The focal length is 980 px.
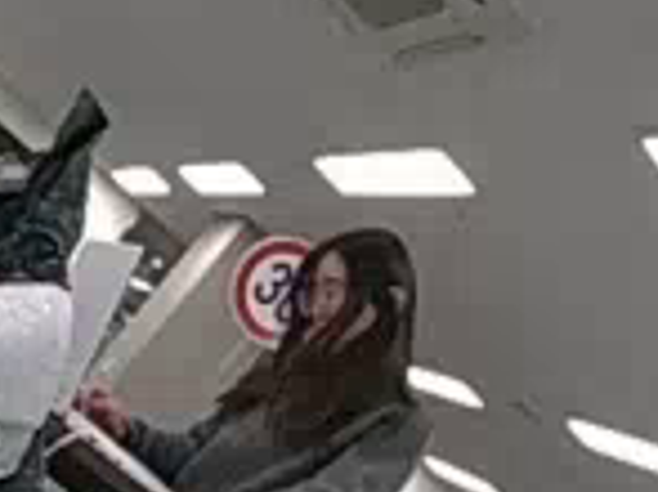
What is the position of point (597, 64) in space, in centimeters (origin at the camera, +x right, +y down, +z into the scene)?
(80.9, -54.7, 313.0)

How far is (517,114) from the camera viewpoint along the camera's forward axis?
361.9 centimetres

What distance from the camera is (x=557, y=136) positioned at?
3556 millimetres

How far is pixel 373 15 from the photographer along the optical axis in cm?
364.6

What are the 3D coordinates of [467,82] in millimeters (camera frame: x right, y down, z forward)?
(488, -583, 3653)

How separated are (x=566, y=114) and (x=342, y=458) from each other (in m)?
2.18

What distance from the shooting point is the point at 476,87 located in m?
3.64

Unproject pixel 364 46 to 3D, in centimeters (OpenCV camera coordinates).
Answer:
(12.3, -75.3, 383.0)

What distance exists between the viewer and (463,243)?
466.8 cm

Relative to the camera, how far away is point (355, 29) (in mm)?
3799

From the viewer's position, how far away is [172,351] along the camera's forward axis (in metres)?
5.91

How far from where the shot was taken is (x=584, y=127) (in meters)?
3.43

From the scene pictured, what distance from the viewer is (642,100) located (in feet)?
10.29

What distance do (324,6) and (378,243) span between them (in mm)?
2228
